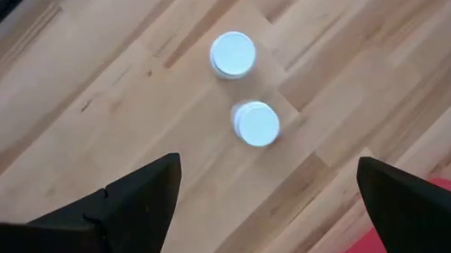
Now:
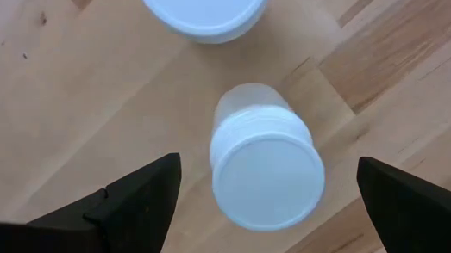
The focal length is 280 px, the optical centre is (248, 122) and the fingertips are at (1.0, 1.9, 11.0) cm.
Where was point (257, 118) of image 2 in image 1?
[253, 104]
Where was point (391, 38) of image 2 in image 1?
[310, 74]
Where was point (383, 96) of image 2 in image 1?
[312, 102]
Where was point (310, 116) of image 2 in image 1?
[276, 113]
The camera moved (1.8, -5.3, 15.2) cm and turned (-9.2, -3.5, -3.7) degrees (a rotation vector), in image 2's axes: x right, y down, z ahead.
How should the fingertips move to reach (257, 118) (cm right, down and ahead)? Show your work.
In image 1: (253, 104)
Lens distortion: small
Without the rotation = (253, 104) rotated by (9.2, 3.5, 3.7) degrees = (273, 59)
Shift in y = 59 - 118 = -59 px
Pixels from centre = 59 - 122 = -63 px
Depth = (focal length · move down - pixels from centre · move ahead) / shift = (280 · (-5.3) - (-63) · 15.2) / (-59) = (-1484 - (-957.6)) / (-59) = -526.4 / (-59) = 8.9 cm
Right of the camera = (x - centre x) · depth / focal length = (257 - 248) · 8.9 / 280 = 0.3 cm
Down from the camera = (y - centre y) · depth / focal length = (118 - 122) · 8.9 / 280 = -0.1 cm
Offset = (right, down, depth) - fingertips = (0.3, -0.1, 8.9) - (1.0, 1.9, 11.0) = (-0.7, -2.0, -2.1) cm
Between the fingers? no
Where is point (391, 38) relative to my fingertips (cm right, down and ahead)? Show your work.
In image 1: (310, 74)
Lens distortion: small
Without the rotation = (310, 74) rotated by (9.2, 3.5, 3.7) degrees = (336, 30)
Shift in x = 336 - 391 = -55 px
Pixels from centre = 336 - 248 = 88 px
Depth = (focal length · move right - pixels from centre · move ahead) / shift = (280 · 1.8 - 88 · 15.2) / (-55) = (504 - 1337.6) / (-55) = -833.6 / (-55) = 15.2 cm
Right of the camera = (x - centre x) · depth / focal length = (391 - 248) · 15.2 / 280 = 7.8 cm
Down from the camera = (y - centre y) · depth / focal length = (38 - 122) · 15.2 / 280 = -4.6 cm
Offset = (right, down, depth) - fingertips = (7.8, -4.6, 15.2) - (1.0, 1.9, 11.0) = (6.8, -6.5, 4.2) cm
Between the fingers? no
